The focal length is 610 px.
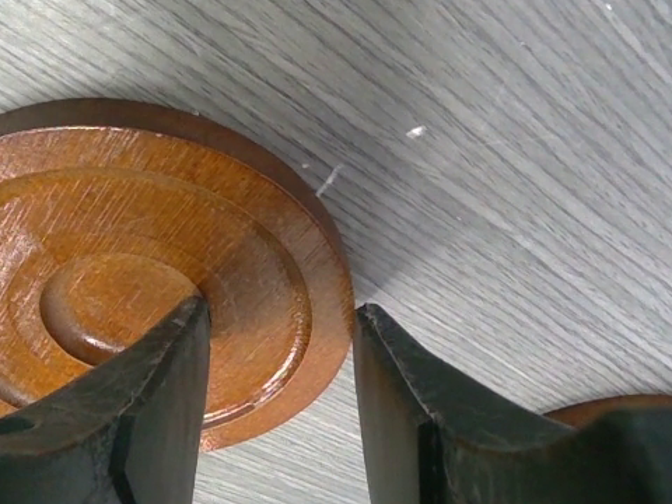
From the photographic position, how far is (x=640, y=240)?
15.4 cm

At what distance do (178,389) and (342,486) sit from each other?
13.7cm

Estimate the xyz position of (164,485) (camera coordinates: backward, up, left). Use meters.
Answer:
(-0.091, -0.036, 0.026)

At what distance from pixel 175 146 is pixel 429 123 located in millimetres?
52

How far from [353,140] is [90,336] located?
8.2cm

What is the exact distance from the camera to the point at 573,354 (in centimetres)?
18.2

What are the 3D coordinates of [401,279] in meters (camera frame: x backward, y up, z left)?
(-0.155, -0.007, -0.016)

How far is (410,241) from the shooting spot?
0.483ft

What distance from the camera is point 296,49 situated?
0.11m

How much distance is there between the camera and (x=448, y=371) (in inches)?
3.90

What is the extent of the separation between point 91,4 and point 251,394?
0.10 meters

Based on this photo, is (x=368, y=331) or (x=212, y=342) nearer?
(x=368, y=331)

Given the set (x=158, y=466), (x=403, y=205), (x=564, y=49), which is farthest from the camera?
(x=403, y=205)

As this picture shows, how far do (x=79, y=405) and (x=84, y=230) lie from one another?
0.177 feet

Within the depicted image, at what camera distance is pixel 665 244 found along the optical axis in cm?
15.6

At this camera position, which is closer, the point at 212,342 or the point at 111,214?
the point at 111,214

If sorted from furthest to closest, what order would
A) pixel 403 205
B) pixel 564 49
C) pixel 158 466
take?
pixel 403 205, pixel 564 49, pixel 158 466

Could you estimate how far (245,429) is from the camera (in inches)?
6.78

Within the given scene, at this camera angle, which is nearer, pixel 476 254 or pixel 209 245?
pixel 209 245

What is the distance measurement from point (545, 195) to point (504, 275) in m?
0.03

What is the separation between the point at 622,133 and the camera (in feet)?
0.44

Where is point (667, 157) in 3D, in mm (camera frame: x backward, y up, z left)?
(-138, 21, -73)

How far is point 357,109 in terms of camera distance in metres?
0.12
